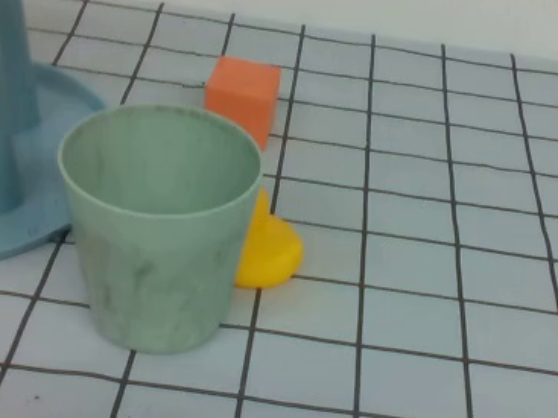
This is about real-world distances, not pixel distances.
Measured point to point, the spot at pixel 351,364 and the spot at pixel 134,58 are 0.24 metres apart.
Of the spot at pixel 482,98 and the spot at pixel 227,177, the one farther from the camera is the spot at pixel 482,98.
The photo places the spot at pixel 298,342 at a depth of 0.37 metres.
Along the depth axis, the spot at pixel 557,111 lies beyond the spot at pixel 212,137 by 0.16 metres.
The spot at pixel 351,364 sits 0.37 metres from the camera.
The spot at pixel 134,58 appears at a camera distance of 0.52 metres.
